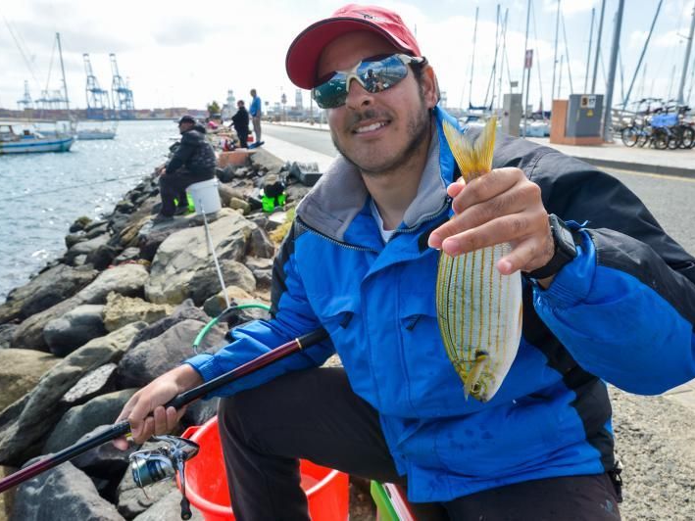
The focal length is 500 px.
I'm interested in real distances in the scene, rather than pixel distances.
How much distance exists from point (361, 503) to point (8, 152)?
5017 centimetres

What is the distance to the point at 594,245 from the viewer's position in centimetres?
131

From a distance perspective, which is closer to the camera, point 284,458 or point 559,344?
point 559,344

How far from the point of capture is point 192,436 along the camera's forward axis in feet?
8.75

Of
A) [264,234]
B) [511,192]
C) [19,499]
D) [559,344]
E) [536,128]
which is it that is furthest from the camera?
[536,128]

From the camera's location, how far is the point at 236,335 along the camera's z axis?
92.8 inches

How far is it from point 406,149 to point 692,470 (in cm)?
188

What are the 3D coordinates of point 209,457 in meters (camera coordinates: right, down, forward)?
(-0.75, 1.08, 2.75)

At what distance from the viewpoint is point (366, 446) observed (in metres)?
2.08

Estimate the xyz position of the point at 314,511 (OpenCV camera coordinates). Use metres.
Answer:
(-0.15, 1.13, 2.26)

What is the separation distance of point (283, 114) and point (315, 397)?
63.0 metres

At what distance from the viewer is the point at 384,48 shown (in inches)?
85.5

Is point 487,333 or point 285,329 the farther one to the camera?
point 285,329

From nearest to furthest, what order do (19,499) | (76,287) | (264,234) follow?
(19,499)
(264,234)
(76,287)

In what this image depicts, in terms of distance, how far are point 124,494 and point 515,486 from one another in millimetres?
2585

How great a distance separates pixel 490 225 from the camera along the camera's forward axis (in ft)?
3.61

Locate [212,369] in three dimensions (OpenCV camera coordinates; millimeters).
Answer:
(-611, 494, 2278)

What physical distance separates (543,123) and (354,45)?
1462 inches

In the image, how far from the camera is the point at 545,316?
135 centimetres

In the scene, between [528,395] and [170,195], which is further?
[170,195]

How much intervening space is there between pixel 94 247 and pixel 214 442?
421 inches

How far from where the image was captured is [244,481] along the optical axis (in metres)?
2.17

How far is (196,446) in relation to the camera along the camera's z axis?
212 cm
